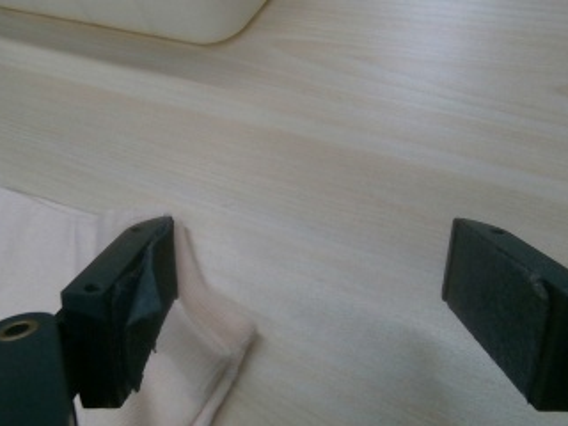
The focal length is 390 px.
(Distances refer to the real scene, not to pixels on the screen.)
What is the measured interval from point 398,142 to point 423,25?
8.8 cm

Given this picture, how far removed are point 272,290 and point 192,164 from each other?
77 millimetres

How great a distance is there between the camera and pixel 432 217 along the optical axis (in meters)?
0.156

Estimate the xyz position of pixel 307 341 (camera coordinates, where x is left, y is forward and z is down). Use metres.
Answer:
(-0.008, 0.137, 0.046)

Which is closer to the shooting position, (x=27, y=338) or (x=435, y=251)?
(x=27, y=338)

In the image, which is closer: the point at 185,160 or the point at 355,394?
the point at 355,394

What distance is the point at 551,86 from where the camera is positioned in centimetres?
18.4

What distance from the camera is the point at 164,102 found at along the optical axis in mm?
214

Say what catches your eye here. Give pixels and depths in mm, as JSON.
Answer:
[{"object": "sock", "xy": [6, 284], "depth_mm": 163}]

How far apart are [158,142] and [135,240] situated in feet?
0.409

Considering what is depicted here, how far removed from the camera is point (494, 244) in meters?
0.082

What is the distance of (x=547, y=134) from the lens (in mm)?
170

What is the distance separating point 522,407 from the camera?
119 millimetres

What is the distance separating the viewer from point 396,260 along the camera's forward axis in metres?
0.149

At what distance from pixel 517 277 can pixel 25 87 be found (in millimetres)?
286

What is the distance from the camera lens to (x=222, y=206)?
0.171m

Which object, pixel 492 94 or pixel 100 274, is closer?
pixel 100 274

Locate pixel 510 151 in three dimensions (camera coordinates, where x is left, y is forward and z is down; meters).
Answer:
(-0.097, 0.168, -0.026)
